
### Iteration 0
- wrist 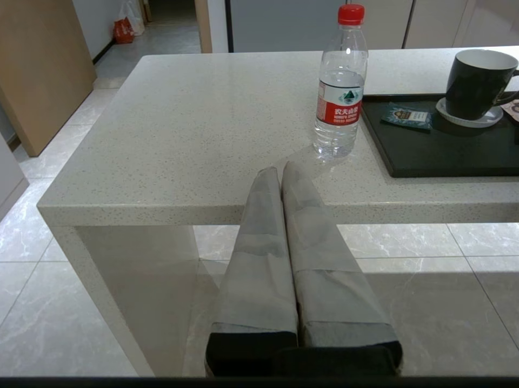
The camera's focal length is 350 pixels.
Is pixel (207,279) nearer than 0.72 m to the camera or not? no
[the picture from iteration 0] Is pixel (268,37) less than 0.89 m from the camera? no

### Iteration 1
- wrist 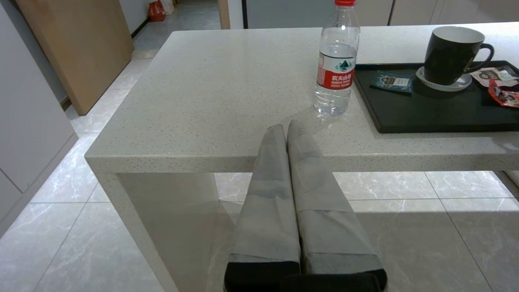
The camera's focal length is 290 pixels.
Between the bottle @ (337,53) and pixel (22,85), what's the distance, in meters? 1.69 m
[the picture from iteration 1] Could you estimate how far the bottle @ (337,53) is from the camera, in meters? 0.47 m
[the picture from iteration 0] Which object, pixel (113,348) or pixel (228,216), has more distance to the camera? pixel (113,348)
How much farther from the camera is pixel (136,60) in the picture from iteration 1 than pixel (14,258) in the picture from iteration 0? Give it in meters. 1.58 m
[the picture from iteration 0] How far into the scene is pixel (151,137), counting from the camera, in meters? 0.61 m
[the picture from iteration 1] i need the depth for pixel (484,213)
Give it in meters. 1.38 m
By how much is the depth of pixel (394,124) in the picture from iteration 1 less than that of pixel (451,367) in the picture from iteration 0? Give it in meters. 0.62 m
